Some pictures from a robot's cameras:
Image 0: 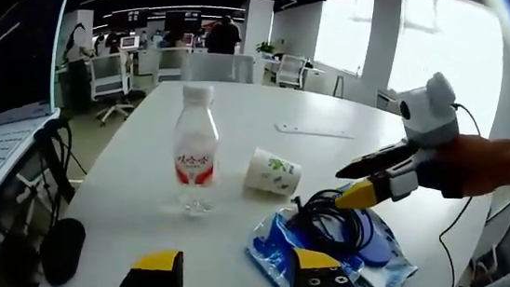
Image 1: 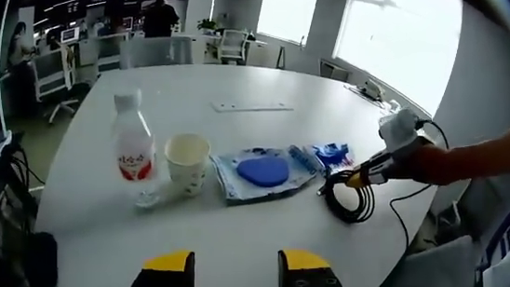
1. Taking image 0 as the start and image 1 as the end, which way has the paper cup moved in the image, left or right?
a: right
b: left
b
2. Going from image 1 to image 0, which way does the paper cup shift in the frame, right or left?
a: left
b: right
b
